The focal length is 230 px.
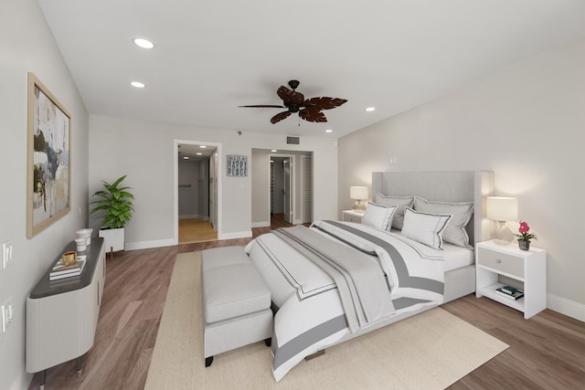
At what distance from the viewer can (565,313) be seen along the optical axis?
221 cm

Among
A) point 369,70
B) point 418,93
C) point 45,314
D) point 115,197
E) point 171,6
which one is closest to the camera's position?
point 45,314

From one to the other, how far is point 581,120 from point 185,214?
29.1 feet

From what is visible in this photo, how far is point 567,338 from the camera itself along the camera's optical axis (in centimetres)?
190

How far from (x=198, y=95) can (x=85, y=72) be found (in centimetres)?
120

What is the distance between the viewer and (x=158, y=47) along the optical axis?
2111mm

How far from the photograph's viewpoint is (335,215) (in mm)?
6250

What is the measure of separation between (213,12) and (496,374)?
3295mm

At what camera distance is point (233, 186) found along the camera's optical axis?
516 centimetres

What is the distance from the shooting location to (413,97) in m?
3.33

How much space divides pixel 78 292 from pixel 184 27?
209 cm

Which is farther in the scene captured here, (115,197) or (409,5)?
(115,197)

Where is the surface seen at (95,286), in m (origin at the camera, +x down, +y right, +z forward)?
(0.71, -1.54, 1.76)

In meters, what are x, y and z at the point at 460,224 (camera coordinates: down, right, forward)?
(0.37, 2.10, 2.83)

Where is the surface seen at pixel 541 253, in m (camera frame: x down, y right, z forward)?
(0.59, 2.50, 2.27)

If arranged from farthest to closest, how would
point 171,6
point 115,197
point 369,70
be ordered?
1. point 115,197
2. point 369,70
3. point 171,6

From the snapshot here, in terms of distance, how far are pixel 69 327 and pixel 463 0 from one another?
3.43 meters

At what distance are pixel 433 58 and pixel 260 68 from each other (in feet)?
5.93

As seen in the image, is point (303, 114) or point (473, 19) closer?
point (473, 19)

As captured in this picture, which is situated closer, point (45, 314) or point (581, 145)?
point (45, 314)

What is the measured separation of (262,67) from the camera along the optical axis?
2.44 meters

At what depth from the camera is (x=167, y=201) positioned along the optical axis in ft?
15.1

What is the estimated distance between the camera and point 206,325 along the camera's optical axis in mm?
1600
